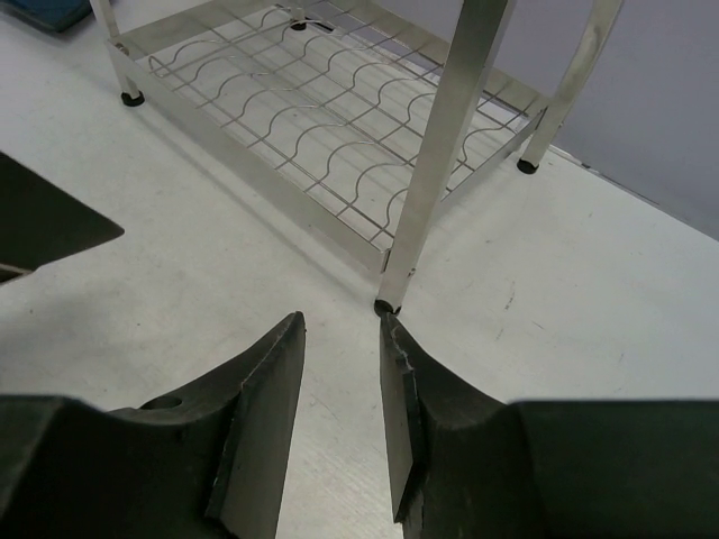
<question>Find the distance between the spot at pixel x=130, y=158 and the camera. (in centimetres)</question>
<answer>44.9 cm.</answer>
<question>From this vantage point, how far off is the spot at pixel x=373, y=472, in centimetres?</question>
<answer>31.0 cm.</answer>
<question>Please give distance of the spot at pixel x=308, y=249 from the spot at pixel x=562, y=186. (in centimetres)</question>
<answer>30.0 cm.</answer>
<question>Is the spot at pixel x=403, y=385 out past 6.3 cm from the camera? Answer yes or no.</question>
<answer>Yes.</answer>
